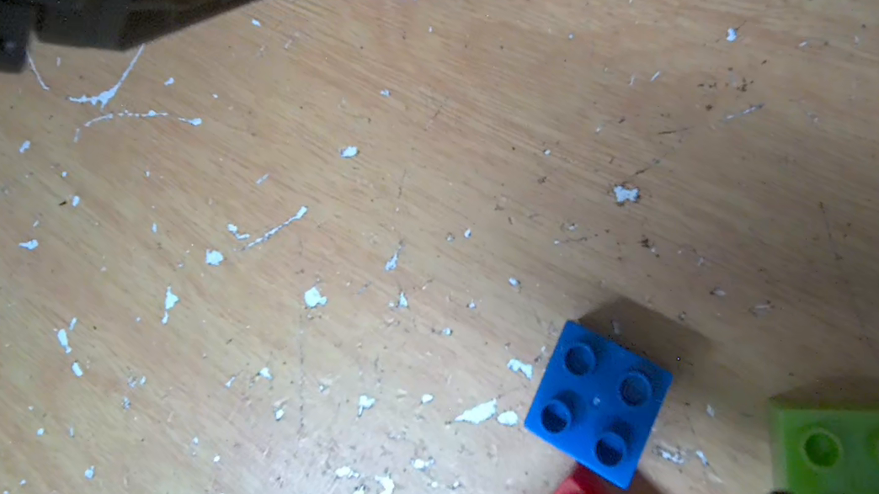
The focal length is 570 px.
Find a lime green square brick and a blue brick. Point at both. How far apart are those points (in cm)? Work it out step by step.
Lime green square brick: at (850, 454), depth ≈ 13.6 cm
Blue brick: at (598, 402), depth ≈ 15.5 cm
Gap across the image ≈ 5.7 cm
Depth gap = 15.5 - 13.6 = 1.9 cm
Straight-line distance = √(gap across the image² + depth gap²) = √(5.7² + 1.9²) = 6.0 cm
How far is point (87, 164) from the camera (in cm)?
25.8
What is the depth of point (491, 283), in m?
0.19
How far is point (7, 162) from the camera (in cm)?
27.5
